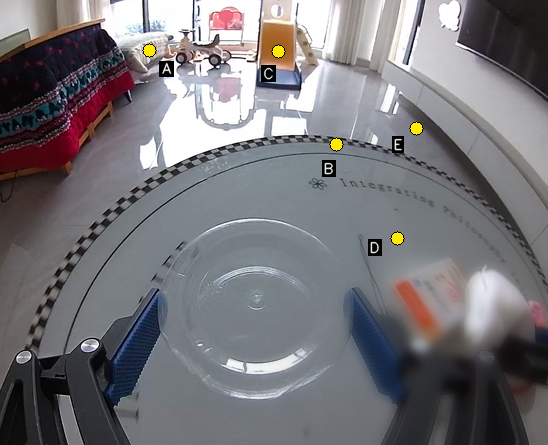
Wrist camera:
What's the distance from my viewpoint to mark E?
about 1.71 m
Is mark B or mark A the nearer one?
mark B
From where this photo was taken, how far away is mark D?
about 0.29 m
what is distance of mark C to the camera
about 1.97 m
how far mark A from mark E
about 2.10 m
